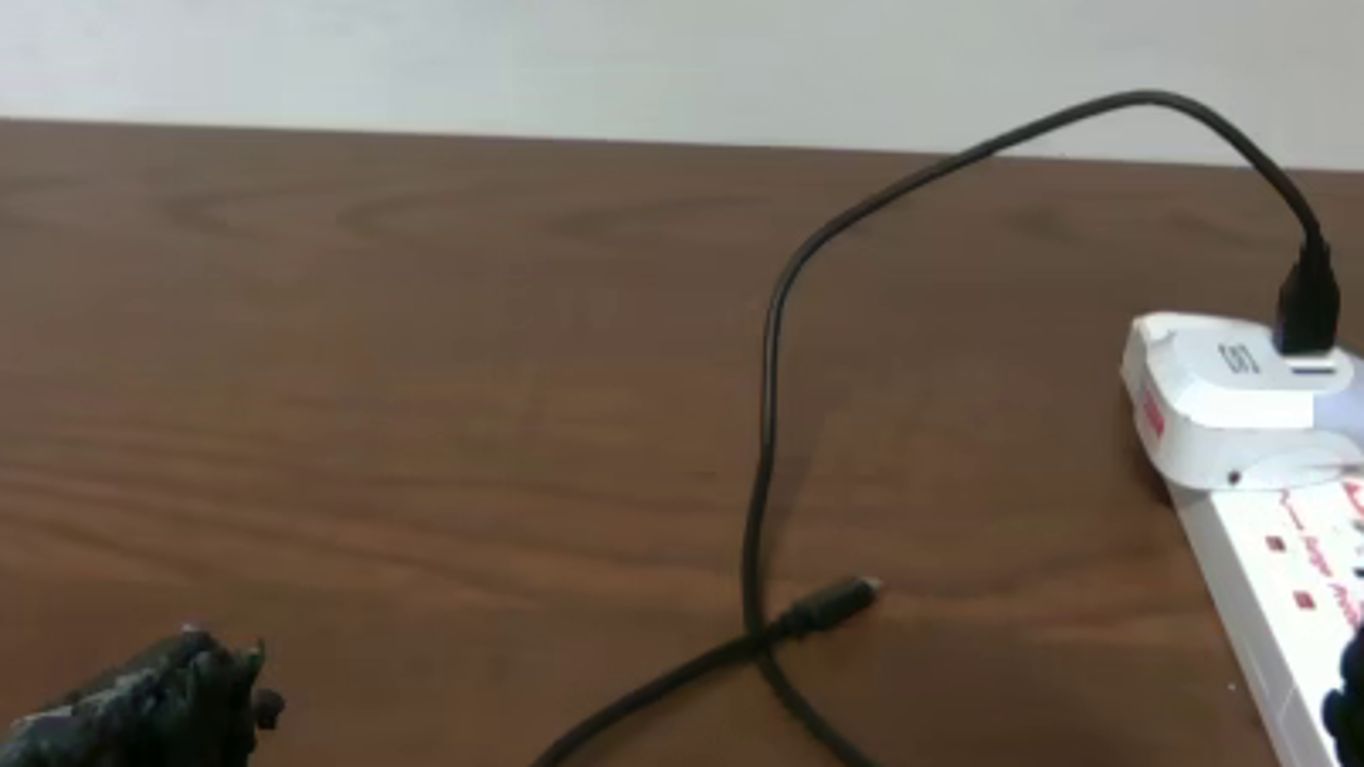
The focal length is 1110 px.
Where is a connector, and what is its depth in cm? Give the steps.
Position in the image: (1308, 303)
Endpoints: (1308, 239), (1308, 354)
Size in pixels = 354 - 239 = 115 px
True size ≈ 3.6 cm
Distance from the camera = focal length × true size / size in pixels = 1110 × 3.6 / 115 = 34.7 cm
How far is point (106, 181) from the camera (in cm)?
56.0
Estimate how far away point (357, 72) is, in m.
0.60
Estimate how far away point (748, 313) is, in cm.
45.8
